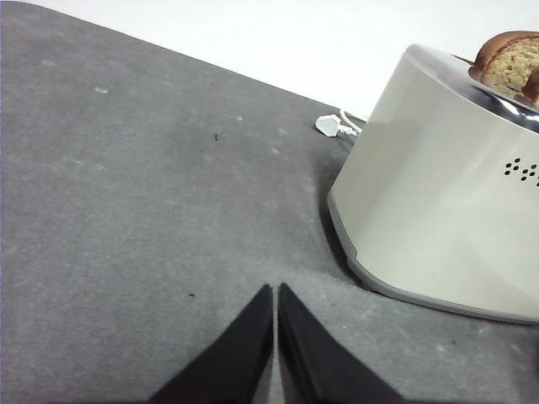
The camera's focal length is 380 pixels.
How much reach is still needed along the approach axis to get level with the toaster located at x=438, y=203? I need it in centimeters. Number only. 14.9
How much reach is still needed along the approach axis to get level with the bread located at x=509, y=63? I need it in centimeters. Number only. 23.0
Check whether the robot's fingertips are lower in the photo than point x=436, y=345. no
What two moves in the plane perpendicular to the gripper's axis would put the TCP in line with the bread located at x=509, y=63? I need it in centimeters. 19.1 to the right / 6.8 up
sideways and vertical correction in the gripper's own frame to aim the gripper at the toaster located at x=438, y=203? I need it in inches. 4.5 to the right / 1.0 down
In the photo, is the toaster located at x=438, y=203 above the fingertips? yes
